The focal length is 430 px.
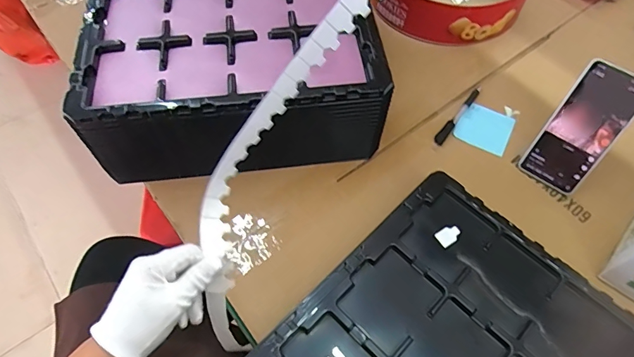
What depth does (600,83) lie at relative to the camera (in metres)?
0.53

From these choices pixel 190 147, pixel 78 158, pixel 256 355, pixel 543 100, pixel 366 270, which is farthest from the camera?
pixel 78 158

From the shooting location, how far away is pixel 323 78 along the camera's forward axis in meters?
0.54

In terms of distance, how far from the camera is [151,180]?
57.5 cm

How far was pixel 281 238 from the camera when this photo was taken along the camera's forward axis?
54.9 centimetres

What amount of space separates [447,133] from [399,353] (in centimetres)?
33.3

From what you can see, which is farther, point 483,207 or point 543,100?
point 543,100

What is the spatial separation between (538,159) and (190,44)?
485 mm

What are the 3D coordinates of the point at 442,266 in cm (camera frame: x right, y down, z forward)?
(14.4, 10.0, 48.8)

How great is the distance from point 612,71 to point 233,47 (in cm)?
46.6

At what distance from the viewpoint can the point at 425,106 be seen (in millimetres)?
655

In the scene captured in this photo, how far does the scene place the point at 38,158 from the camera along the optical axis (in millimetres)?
1427

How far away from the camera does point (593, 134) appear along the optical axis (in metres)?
0.54

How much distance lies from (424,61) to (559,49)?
0.24 m

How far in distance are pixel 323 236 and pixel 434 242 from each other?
0.14 m

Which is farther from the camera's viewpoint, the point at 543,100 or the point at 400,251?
the point at 543,100

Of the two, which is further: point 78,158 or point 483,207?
point 78,158

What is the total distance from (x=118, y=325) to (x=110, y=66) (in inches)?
12.31

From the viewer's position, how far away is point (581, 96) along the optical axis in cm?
54.0

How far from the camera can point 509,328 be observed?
1.484 feet

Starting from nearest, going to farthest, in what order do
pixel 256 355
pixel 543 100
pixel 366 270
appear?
1. pixel 256 355
2. pixel 366 270
3. pixel 543 100

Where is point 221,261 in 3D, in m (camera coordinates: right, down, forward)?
(-0.090, 0.079, 0.402)

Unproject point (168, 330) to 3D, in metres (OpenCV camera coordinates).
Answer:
(-0.132, 0.135, 0.378)
